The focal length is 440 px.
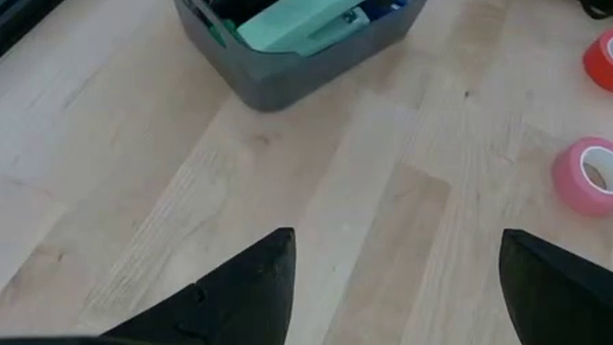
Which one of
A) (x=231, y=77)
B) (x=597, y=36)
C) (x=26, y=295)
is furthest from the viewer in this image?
(x=597, y=36)

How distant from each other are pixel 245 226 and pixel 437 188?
0.484ft

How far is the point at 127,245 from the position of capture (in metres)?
0.299

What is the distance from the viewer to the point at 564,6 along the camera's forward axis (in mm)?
441

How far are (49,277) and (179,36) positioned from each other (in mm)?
203

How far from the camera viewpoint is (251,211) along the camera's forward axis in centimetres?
31.6

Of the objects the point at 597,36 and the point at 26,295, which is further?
the point at 597,36

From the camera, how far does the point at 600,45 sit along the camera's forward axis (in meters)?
0.395

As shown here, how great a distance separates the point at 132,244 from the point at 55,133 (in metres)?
0.100

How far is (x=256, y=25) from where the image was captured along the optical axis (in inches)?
13.14

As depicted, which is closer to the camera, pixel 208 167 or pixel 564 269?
pixel 564 269

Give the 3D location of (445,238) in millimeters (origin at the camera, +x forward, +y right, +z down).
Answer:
(321, 103, 49)

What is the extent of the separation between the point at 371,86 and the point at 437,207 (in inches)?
4.57

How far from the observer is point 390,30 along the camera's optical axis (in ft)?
1.196

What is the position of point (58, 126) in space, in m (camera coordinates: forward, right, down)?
(0.329, -0.173, -0.032)

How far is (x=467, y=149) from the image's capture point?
0.355m

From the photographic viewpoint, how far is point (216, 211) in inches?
12.36

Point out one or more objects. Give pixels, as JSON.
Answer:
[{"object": "bin", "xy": [282, 51]}]
